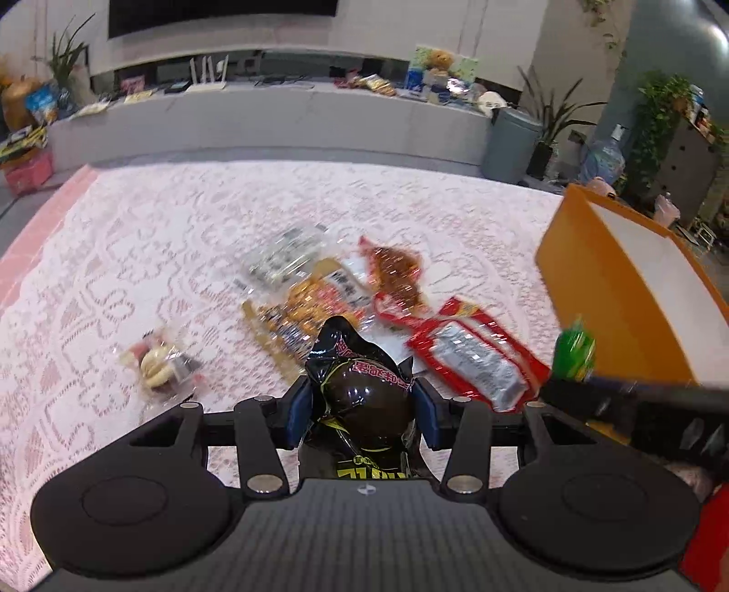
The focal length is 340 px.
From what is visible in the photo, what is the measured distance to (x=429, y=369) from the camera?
25.0 cm

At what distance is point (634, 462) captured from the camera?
0.174 feet

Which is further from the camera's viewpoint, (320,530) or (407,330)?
(407,330)

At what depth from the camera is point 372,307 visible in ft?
0.867

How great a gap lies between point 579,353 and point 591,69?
2433mm

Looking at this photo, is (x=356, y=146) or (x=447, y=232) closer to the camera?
(x=447, y=232)

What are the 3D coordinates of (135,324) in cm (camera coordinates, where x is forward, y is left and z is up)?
(24.1, 19.5, -1.6)

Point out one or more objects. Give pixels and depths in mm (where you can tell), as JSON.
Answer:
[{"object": "grey counter", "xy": [273, 122], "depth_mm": 1385}, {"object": "small clear packet", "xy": [160, 364]}, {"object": "grey bin", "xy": [510, 139], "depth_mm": 1400}, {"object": "clear tray pack", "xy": [287, 260]}, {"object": "black snack packet", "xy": [362, 391], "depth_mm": 128}, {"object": "peanut packet", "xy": [310, 309], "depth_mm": 254}]

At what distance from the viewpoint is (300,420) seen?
0.361 feet

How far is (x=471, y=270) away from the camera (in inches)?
14.09

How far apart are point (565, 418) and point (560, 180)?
7.595ft

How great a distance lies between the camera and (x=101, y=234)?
0.311 m

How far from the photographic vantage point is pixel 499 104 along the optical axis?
4.745 feet

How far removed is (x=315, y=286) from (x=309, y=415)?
0.520ft

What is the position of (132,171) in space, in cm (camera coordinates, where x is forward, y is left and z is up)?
(42.2, 37.4, 21.4)

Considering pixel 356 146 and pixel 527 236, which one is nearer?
pixel 527 236

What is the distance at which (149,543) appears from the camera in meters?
0.039

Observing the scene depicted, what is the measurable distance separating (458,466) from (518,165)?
5.805 ft
